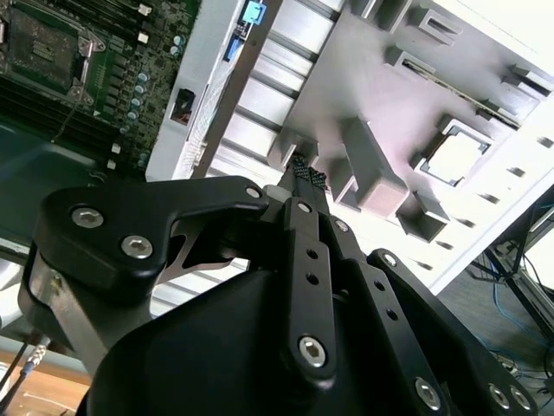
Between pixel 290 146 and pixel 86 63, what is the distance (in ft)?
0.670

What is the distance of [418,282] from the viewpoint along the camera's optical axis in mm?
111

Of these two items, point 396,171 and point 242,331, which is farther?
point 396,171

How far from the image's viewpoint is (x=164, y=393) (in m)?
0.052

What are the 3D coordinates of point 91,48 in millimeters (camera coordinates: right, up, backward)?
(-168, 144, -310)

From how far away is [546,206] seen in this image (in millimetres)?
1127

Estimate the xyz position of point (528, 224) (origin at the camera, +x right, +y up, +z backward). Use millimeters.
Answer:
(855, -60, -1148)

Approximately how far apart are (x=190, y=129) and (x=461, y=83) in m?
0.276

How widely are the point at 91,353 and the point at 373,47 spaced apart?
1.090 feet

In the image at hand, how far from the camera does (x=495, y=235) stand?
0.431 metres

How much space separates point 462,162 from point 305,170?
0.874 feet

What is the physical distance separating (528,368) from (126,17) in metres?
2.433

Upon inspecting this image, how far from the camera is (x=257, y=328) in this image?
0.071m

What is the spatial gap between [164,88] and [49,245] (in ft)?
0.964

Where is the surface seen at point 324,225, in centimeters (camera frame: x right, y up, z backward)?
(1.8, -0.7, -12.4)

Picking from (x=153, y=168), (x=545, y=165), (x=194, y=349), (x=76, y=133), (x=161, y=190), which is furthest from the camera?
(x=545, y=165)

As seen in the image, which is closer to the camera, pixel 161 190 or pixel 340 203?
pixel 161 190

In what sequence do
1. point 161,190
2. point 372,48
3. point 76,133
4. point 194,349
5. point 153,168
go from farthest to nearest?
1. point 76,133
2. point 372,48
3. point 153,168
4. point 161,190
5. point 194,349

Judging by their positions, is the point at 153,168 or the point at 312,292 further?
the point at 153,168

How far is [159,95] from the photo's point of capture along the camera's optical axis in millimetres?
334

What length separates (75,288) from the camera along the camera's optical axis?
0.230 feet

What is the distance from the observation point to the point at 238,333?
0.068 meters

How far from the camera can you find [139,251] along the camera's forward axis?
0.072 meters
